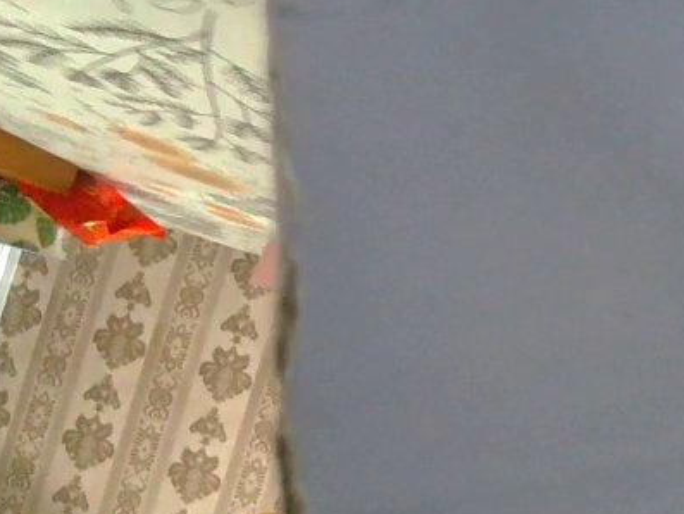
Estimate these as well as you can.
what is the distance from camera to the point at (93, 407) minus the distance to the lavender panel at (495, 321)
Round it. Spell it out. Eighty-one centimetres
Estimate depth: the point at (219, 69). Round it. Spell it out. Thirteen centimetres
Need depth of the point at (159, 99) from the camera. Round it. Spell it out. Seventeen centimetres
